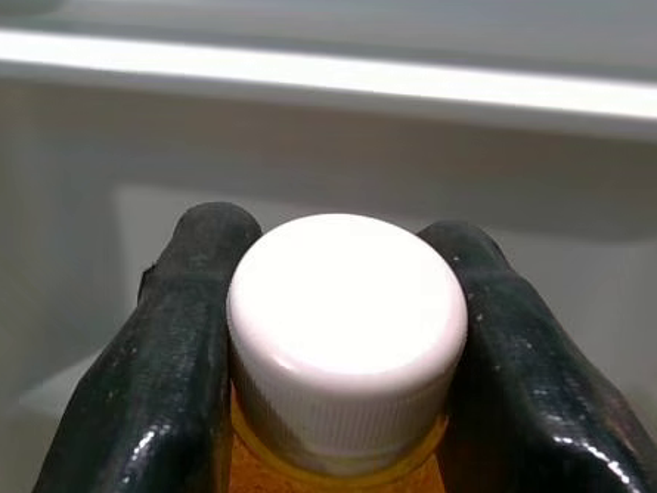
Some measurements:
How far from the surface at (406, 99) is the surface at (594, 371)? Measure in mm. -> 153 mm.
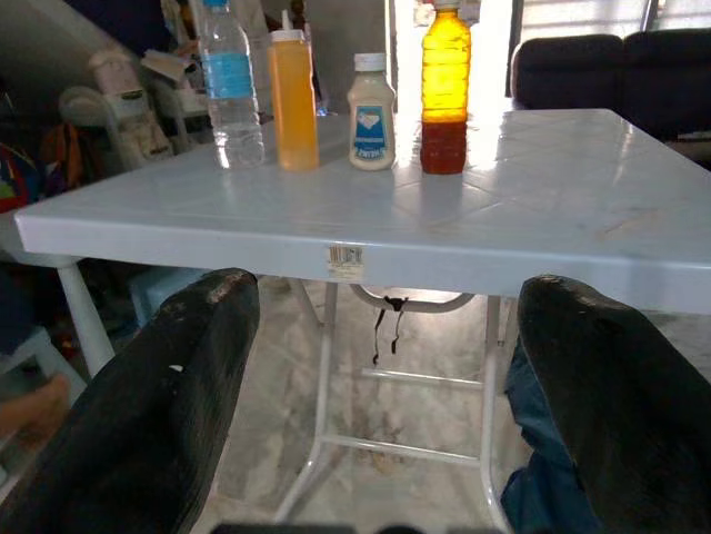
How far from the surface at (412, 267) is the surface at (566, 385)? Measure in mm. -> 270 mm.
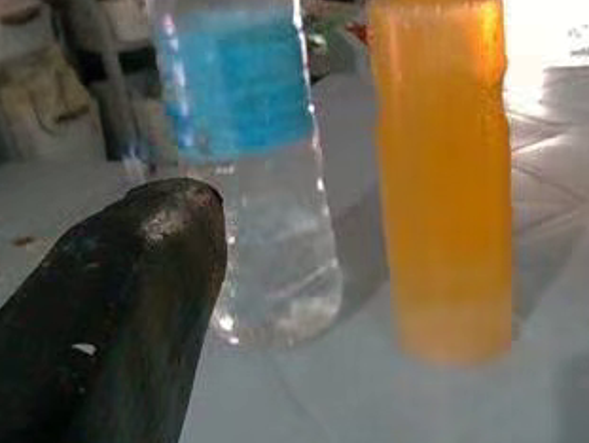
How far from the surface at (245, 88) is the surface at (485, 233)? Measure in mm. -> 111 mm.
